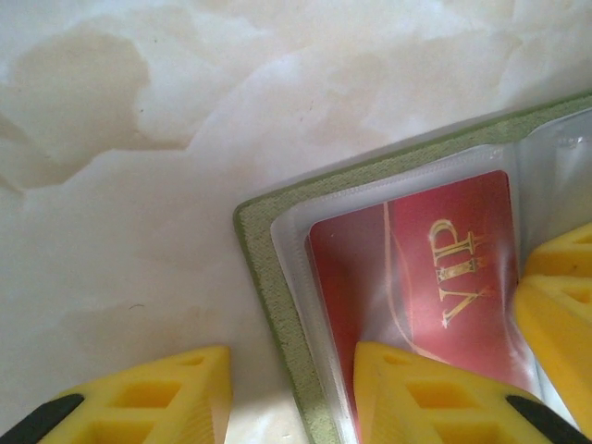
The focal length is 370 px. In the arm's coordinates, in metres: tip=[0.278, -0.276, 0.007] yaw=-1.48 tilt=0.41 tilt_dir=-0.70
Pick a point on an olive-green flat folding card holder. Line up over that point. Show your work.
Olive-green flat folding card holder: pixel (266, 272)
Going straight down, the gripper lands at: (289, 352)
Gap right in the image ~ -0.006 m
Gap up in the image ~ 0.023 m
Image right, in the arm's axes = (cos(yaw), sin(yaw)) = (cos(-1.48), sin(-1.48)) = (0.091, -0.996)
Image up, in the arm's axes = (-sin(yaw), cos(yaw)) = (0.996, 0.091)
Move = gap right * image right + gap up * image up = -0.006 * (0.091, -0.996) + 0.023 * (0.996, 0.091) = (0.022, 0.008) m
New position = tip + move = (0.278, -0.276) + (0.022, 0.008) = (0.300, -0.268) m
Length of the move = sqrt(0.022**2 + 0.008**2) = 0.023 m
Lined up already (within 0.02 m)? 0.023 >= 0.02, so no
